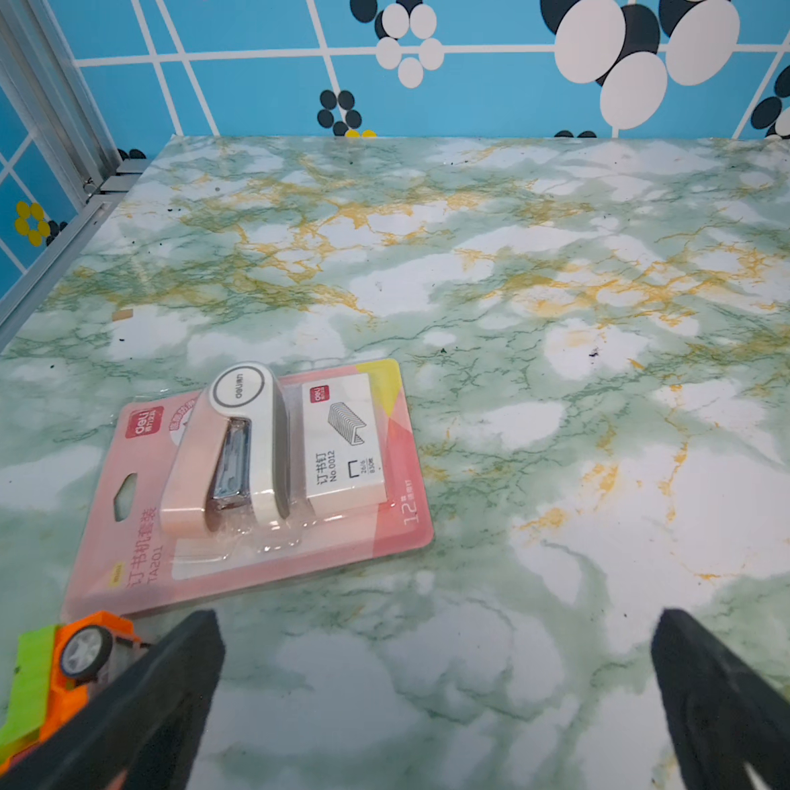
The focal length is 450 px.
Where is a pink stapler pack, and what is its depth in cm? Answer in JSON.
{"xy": [261, 479], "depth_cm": 17.4}
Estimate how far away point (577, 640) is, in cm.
16.3
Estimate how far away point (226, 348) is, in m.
0.254
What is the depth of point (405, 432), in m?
0.213
